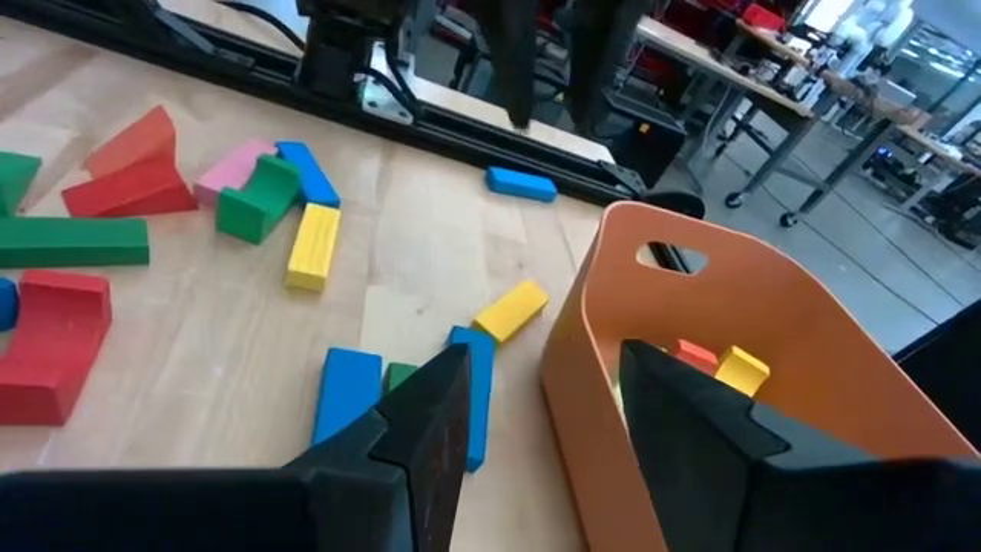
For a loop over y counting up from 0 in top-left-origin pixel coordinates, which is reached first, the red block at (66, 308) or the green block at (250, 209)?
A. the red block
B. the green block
B
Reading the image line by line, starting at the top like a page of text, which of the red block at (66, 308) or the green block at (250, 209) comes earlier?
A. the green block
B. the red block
A
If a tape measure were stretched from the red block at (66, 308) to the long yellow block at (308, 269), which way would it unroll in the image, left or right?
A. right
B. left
A
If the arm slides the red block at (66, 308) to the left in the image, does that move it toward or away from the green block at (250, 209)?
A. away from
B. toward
A
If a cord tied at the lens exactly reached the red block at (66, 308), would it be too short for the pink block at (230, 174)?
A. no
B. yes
B
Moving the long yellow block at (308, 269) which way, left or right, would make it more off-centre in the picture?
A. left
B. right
A
